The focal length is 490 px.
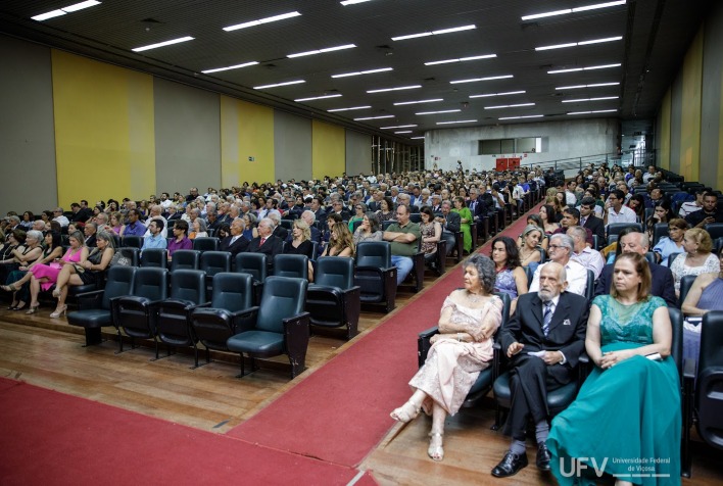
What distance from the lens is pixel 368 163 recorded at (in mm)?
27531

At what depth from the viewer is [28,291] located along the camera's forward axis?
6270 millimetres

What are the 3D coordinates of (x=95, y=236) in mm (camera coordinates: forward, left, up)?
(7016, 3819, 95)

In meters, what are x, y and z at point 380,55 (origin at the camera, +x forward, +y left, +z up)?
(12.20, -0.47, 4.68)

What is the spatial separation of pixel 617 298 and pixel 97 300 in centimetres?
473

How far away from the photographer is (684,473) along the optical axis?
93.1 inches

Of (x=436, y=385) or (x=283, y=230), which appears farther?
(x=283, y=230)

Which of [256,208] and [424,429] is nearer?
[424,429]

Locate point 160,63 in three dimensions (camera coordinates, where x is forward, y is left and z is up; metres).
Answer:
(12.69, 5.21, 4.65)

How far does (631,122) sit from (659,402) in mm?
26905

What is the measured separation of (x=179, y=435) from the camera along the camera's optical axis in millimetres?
2967

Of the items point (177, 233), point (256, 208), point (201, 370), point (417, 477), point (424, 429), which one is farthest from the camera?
point (256, 208)

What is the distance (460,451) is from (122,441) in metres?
1.98

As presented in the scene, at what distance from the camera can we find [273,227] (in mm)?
5871

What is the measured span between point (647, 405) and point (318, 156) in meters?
20.9

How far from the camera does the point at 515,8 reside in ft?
30.0

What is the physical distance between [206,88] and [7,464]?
14.5 m

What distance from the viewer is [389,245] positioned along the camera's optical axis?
5258mm

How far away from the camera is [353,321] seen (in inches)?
180

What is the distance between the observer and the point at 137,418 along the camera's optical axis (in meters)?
3.21

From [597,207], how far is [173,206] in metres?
8.24

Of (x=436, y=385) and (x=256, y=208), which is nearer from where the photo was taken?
(x=436, y=385)

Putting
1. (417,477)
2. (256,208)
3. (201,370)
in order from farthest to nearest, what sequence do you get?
(256,208)
(201,370)
(417,477)
